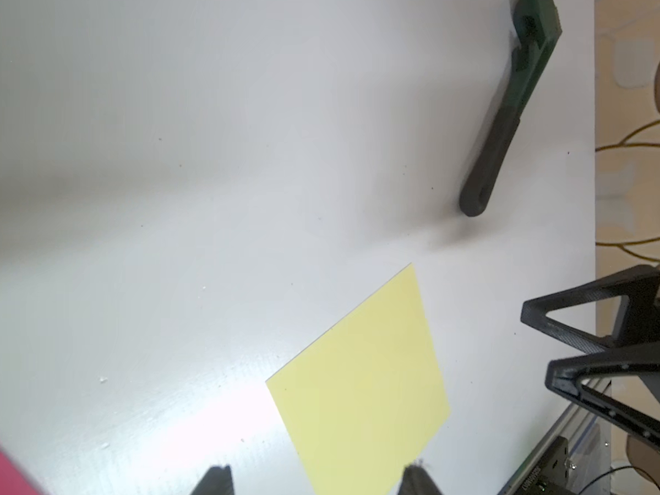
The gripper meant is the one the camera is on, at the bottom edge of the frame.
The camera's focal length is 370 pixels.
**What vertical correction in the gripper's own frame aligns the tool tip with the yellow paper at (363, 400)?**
Down: 0.106 meters.

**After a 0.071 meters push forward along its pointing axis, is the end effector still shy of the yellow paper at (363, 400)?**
Yes

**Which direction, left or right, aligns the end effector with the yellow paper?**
Right.

